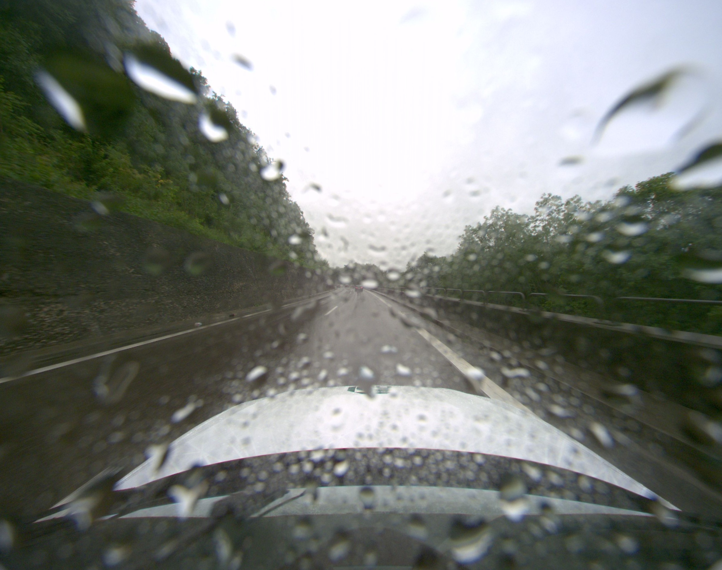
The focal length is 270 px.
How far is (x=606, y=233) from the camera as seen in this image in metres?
15.9

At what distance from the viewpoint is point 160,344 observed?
732 centimetres

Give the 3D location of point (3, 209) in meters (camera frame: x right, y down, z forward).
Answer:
(-8.53, -1.72, 6.35)

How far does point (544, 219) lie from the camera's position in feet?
79.9

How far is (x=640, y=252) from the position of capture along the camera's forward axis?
43.5 ft

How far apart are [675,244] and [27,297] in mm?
24134

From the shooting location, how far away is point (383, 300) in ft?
87.7

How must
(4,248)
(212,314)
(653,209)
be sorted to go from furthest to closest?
(653,209) → (212,314) → (4,248)

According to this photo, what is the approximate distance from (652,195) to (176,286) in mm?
24024

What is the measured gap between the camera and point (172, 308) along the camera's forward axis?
10.7 metres

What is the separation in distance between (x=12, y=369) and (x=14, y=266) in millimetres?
2591

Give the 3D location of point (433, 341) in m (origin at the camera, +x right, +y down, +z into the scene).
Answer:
(1.78, 1.51, 7.16)

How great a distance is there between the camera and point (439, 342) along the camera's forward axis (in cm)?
696

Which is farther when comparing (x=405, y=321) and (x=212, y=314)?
(x=212, y=314)

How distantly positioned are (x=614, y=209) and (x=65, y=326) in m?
25.3

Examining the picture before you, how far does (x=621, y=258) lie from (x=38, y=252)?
851 inches

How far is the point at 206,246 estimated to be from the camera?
1467 cm

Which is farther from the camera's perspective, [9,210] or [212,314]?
[212,314]

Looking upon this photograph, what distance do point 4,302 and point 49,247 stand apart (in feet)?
5.81

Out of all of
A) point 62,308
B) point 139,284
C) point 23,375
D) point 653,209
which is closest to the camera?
point 23,375

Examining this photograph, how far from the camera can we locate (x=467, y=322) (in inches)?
354

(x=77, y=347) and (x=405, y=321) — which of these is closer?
(x=77, y=347)

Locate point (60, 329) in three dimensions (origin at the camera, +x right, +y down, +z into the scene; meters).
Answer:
(-7.71, 1.15, 6.82)
